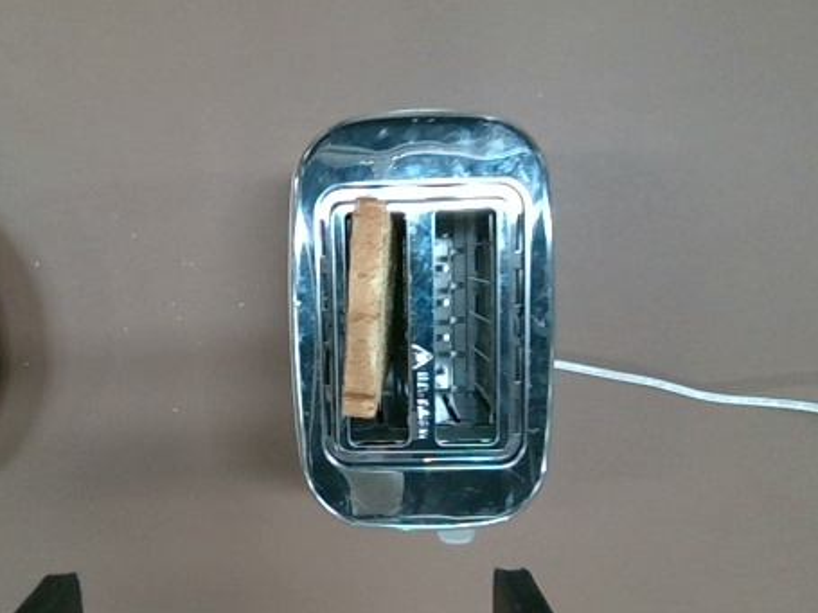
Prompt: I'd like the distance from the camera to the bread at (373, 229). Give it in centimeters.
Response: 37.6 cm.

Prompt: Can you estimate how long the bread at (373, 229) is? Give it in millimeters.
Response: 118 mm.

